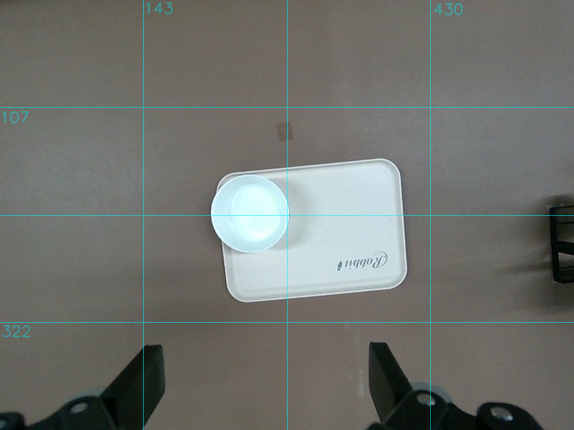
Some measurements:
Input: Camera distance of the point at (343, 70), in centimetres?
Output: Approx. 56.9 cm.
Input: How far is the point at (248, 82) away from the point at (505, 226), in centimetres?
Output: Approx. 49.5 cm.
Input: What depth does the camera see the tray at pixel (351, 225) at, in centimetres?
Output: Approx. 58.7 cm.
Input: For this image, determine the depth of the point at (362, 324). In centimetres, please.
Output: Approx. 59.9 cm.
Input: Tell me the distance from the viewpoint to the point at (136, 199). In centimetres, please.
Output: Approx. 58.7 cm.
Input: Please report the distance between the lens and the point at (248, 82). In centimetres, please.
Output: Approx. 57.2 cm.
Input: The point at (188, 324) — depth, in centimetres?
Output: Approx. 60.2 cm.
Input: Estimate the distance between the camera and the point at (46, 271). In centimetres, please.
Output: Approx. 59.7 cm.
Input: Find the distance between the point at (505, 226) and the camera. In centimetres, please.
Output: Approx. 58.6 cm.
